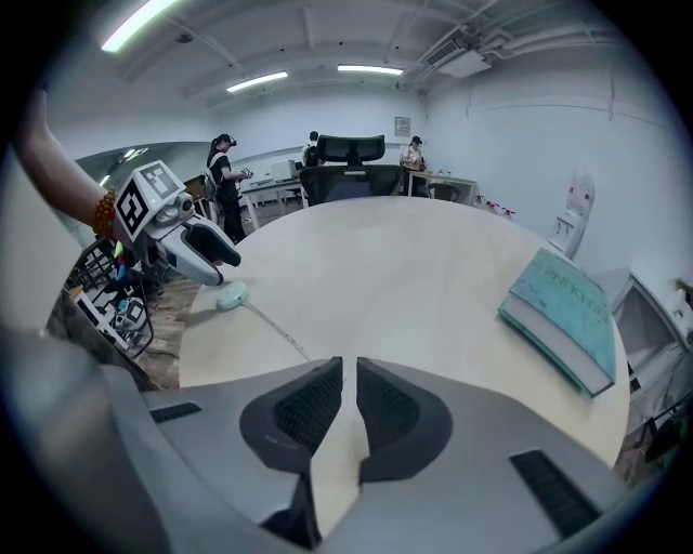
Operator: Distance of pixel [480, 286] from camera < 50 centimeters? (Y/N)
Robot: Y
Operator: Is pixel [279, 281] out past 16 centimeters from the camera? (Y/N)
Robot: Y
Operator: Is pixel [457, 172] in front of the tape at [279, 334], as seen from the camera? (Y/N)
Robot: N
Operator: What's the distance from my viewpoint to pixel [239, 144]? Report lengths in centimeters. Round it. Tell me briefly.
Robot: Along the camera's viewing axis, pixel [239, 144] is 317 centimeters out.
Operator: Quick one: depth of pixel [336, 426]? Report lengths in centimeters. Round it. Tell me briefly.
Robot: Pixel [336, 426] has a depth from the camera of 10 centimeters.
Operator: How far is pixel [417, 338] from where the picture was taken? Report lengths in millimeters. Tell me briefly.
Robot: The depth of pixel [417, 338] is 160 millimeters.
